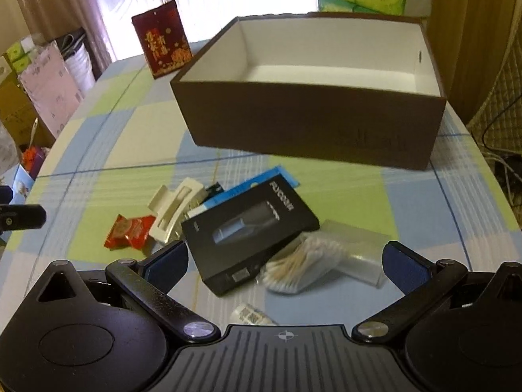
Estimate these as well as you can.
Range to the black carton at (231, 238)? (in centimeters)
27.0 cm
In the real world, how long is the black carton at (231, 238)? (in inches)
4.7 in
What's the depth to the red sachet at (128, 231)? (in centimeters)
31.0 cm
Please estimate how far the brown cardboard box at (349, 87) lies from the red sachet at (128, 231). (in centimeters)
29.4 cm
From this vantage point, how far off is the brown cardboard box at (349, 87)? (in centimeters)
28.8 cm
